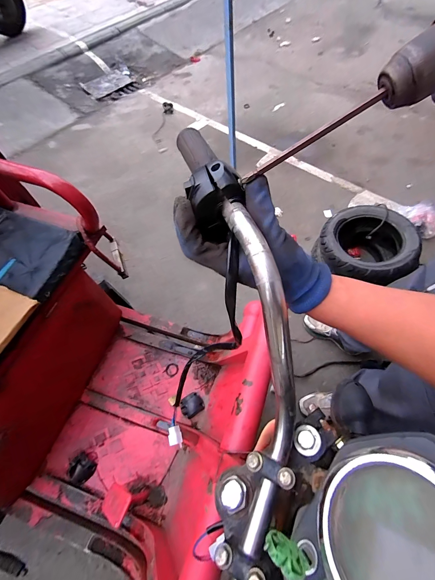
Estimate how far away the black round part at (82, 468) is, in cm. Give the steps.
Edge pixels: (71, 483), (95, 460)
Actual size ~ 8.8 cm
Apparent size = sqrt((95 - 71)**2 + (483 - 460)**2) = 33 px
Focal length ~ 260 px
Distance = focal length * actual size / apparent size = 260 * 8.8 / 33 = 69.3 cm
